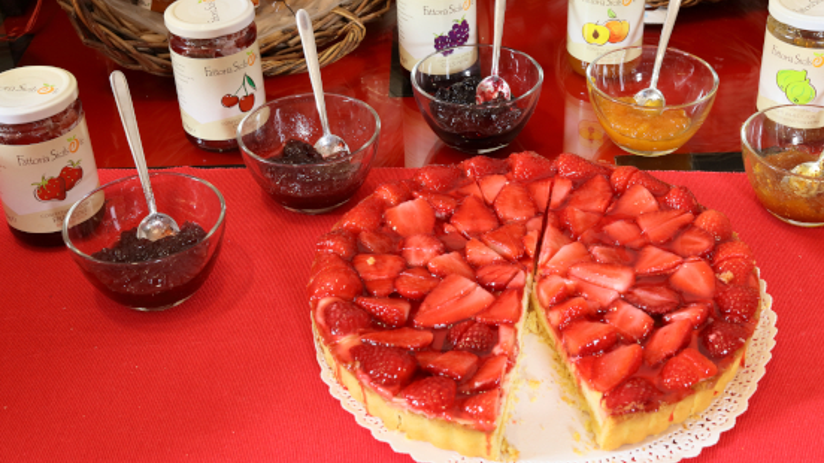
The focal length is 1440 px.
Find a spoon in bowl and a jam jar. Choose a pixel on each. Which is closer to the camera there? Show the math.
Spoon in bowl: pixel (135, 144), depth: about 91.9 cm
Jam jar: pixel (215, 64), depth: about 102.1 cm
Depths: 91.9 < 102.1
Closer to the camera: spoon in bowl
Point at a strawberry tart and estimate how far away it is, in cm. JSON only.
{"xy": [518, 260], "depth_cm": 92.3}
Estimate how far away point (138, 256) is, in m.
0.899
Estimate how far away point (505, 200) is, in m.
0.954
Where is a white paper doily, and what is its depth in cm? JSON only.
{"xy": [566, 429], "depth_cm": 83.1}
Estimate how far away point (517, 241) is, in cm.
92.8
